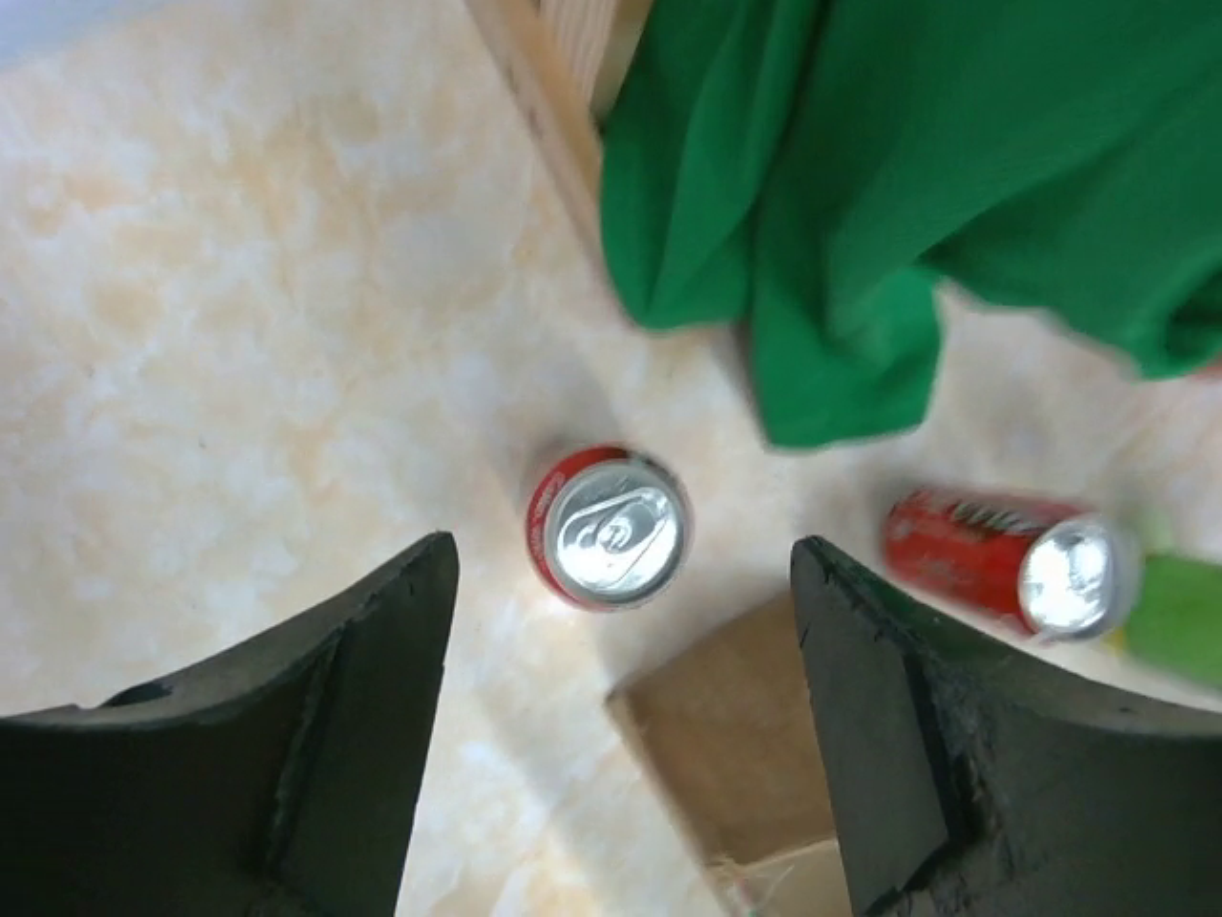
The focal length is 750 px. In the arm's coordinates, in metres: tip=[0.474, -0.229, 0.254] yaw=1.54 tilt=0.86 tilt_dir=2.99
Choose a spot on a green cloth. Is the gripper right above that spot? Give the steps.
Green cloth: pixel (757, 170)
Going straight down, the gripper lands at: (582, 507)
Gap right in the image: about 0.066 m
Gap up in the image: about 0.126 m
Image right, in the arm's axes = (cos(yaw), sin(yaw)) = (cos(1.54), sin(1.54)) = (0.031, 1.000)
Image up, in the arm's axes = (-sin(yaw), cos(yaw)) = (-1.000, 0.031)
Move = gap right * image right + gap up * image up = 0.066 * (0.031, 1.000) + 0.126 * (-1.000, 0.031) = (-0.124, 0.070) m
New position = tip + move = (0.474, -0.229) + (-0.124, 0.070) = (0.350, -0.159) m
Length of the move = sqrt((-0.124)^2 + 0.070^2) = 0.142 m
Lined up (within 0.02 m)? 0.142 >= 0.02, so no
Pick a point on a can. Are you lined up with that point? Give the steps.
Can: pixel (608, 520)
Going straight down, the gripper lands at: (582, 507)
Gap right in the image: about 0.010 m
Gap up in the image: about -0.006 m
Image right, in the arm's axes = (cos(yaw), sin(yaw)) = (cos(1.54), sin(1.54)) = (0.031, 1.000)
Image up, in the arm's axes = (-sin(yaw), cos(yaw)) = (-1.000, 0.031)
Move = gap right * image right + gap up * image up = 0.010 * (0.031, 1.000) + (-0.006) * (-1.000, 0.031) = (0.006, 0.010) m
New position = tip + move = (0.474, -0.229) + (0.006, 0.010) = (0.480, -0.219) m
Length of the move = sqrt(0.006^2 + 0.010^2) = 0.012 m
Lined up (within 0.02 m)? 0.012 < 0.02, so yes
